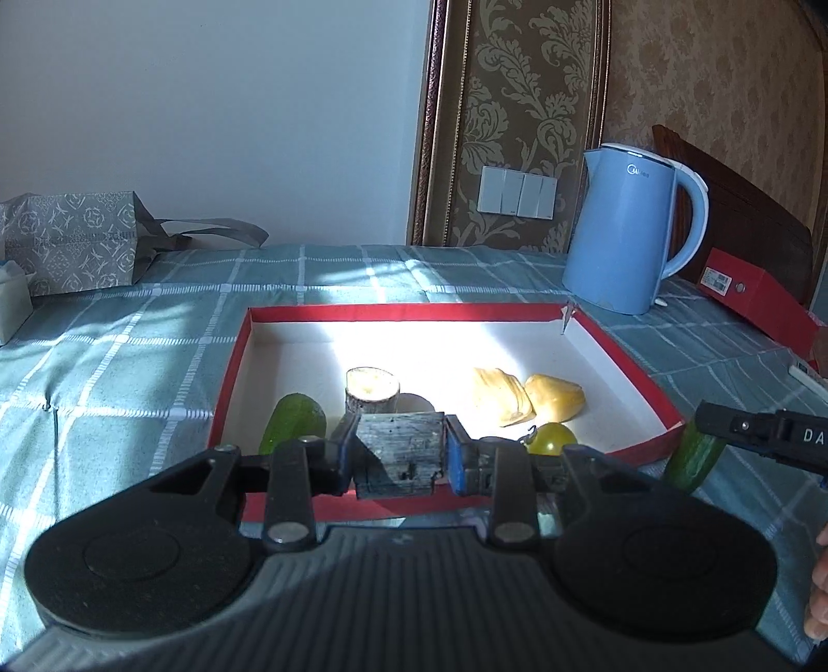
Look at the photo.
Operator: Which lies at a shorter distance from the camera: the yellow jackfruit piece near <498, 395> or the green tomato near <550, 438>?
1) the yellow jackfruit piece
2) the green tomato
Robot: 2
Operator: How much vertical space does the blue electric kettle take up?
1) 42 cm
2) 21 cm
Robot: 2
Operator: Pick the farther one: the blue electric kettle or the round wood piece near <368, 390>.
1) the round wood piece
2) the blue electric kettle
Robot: 2
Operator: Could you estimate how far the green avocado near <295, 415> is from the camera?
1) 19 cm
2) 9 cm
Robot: 1
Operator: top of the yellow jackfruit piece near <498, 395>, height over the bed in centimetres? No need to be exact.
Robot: 3 cm.
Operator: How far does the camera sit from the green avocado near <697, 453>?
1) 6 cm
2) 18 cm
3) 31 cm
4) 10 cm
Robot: 2
